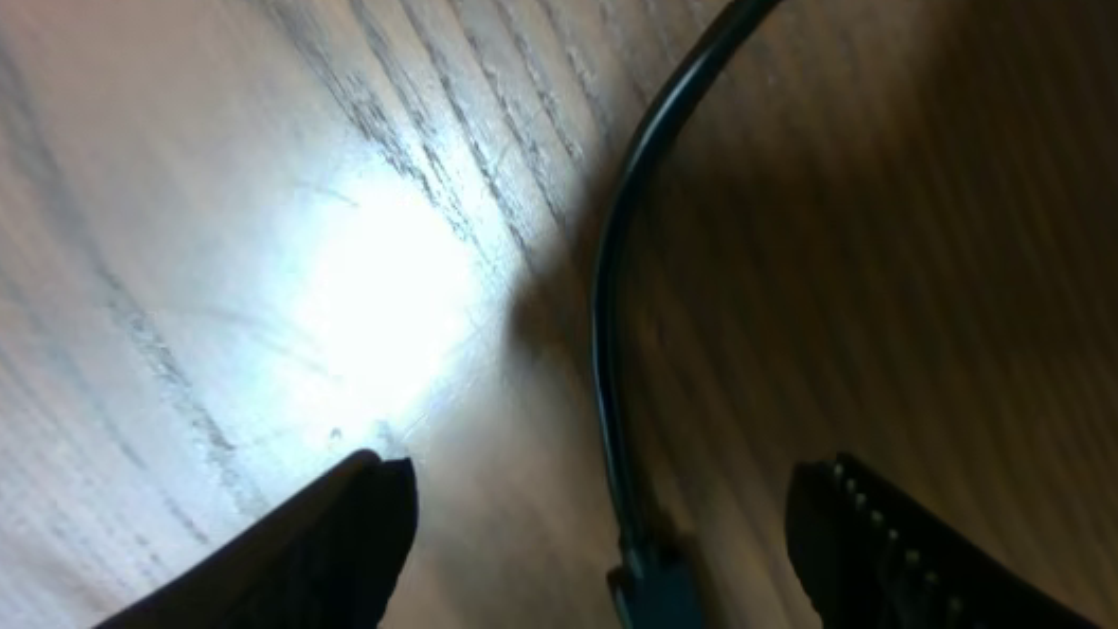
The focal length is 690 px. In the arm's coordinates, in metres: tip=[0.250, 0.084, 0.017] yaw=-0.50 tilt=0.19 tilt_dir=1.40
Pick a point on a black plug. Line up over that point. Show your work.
Black plug: pixel (653, 587)
Spot straight below the gripper: (607, 404)
Gap right in the image ≈ 0.009 m
Gap up in the image ≈ -0.037 m
Image right, in the arm's axes = (cos(yaw), sin(yaw)) = (cos(-0.50), sin(-0.50)) = (0.878, -0.479)
Image up, in the arm's axes = (-sin(yaw), cos(yaw)) = (0.479, 0.878)
Move = gap right × image right + gap up × image up = 0.009 × (0.878, -0.479) + (-0.037) × (0.479, 0.878) = (-0.010, -0.037) m
Goal = tip + move = (0.250, 0.084) + (-0.010, -0.037) = (0.240, 0.047) m
Length of the move = √((-0.010)² + (-0.037)²) = 0.038 m
Lined up before the move (within 0.02 m)? 0.038 ≥ 0.02, so no
